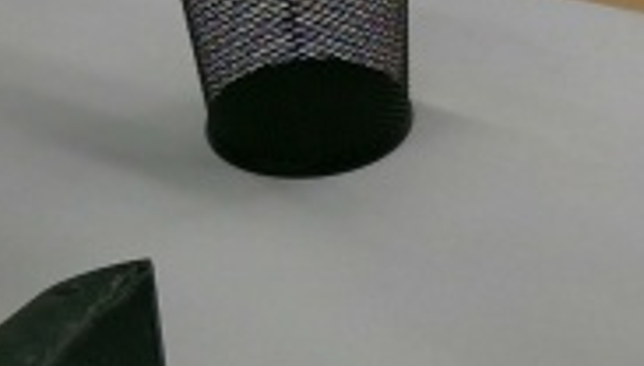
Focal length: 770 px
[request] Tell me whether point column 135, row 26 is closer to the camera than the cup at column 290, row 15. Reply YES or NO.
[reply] NO
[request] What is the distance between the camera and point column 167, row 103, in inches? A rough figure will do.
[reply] 14 in
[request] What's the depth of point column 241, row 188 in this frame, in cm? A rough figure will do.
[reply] 29 cm
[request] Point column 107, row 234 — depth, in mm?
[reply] 271 mm
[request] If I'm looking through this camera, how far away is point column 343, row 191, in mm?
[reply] 279 mm
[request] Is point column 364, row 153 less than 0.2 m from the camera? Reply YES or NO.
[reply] NO
